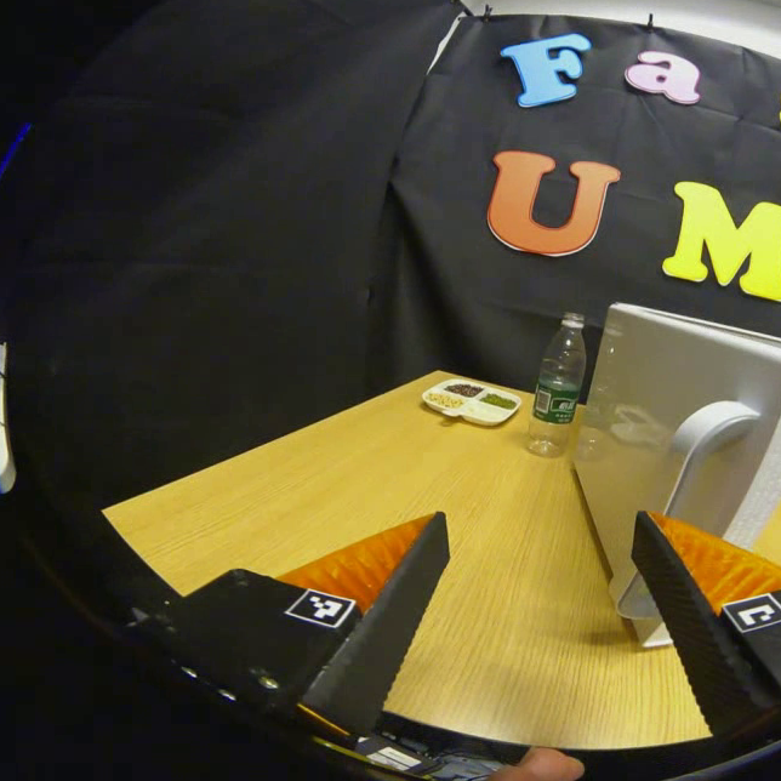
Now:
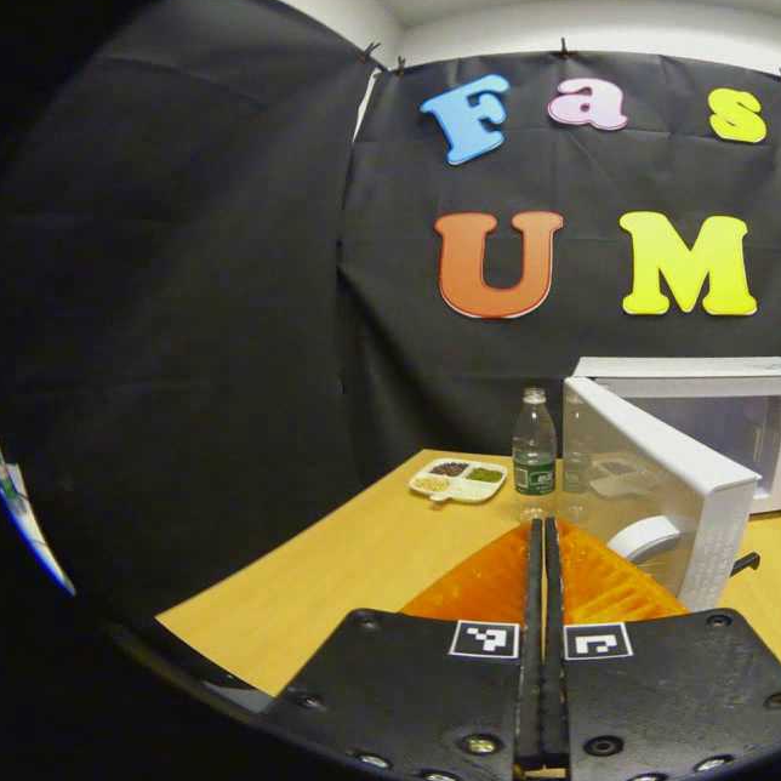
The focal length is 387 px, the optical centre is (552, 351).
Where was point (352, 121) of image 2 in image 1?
[430, 54]
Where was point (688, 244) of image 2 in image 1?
[736, 222]
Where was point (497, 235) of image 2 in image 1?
[554, 177]
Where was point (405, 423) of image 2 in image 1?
[423, 343]
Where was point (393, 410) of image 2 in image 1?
[414, 327]
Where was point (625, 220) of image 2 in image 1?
[679, 187]
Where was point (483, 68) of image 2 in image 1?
[567, 27]
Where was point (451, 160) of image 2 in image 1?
[521, 103]
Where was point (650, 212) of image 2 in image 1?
[705, 185]
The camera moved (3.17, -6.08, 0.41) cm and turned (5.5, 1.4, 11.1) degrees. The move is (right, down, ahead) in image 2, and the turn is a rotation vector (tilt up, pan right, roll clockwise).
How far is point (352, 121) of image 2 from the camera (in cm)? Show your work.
Same point in image 1: (430, 54)
Lens distortion: too large to triangulate
Depth by eye: about 75.9 cm
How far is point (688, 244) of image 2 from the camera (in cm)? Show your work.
Same point in image 1: (736, 222)
Lens distortion: too large to triangulate
Depth by eye: about 86.8 cm
